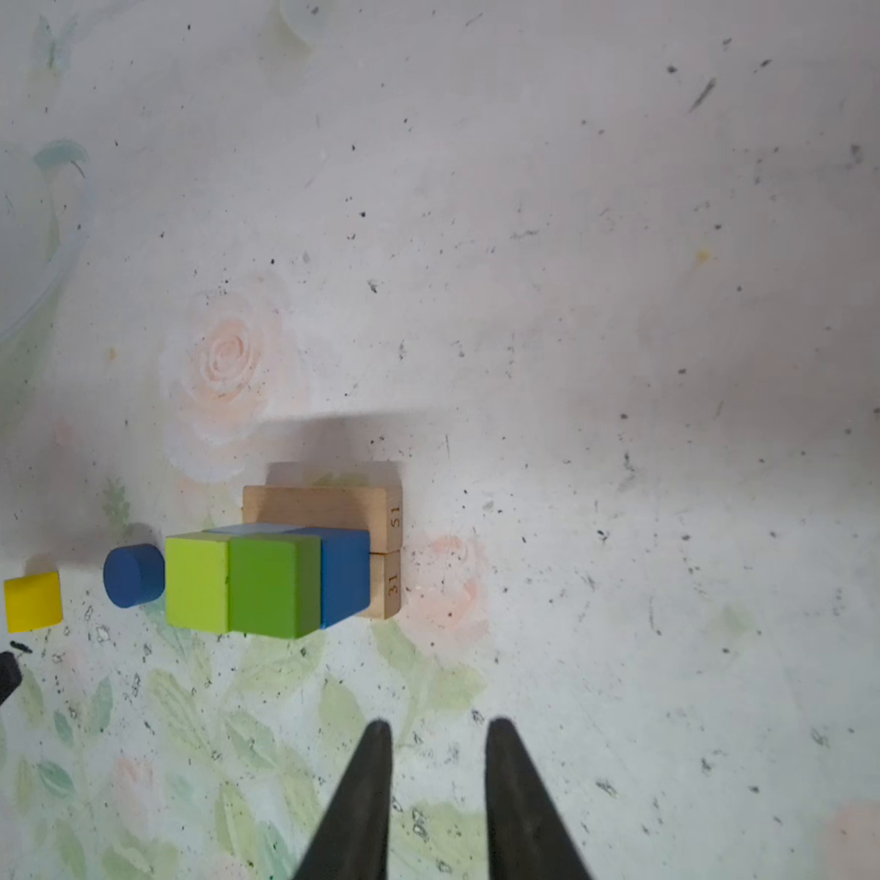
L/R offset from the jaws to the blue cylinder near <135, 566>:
left by 0.152 m
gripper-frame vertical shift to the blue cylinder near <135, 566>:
down by 0.069 m
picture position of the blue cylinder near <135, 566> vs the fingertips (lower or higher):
higher
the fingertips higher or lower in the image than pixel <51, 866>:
higher
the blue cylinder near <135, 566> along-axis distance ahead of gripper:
0.145 m
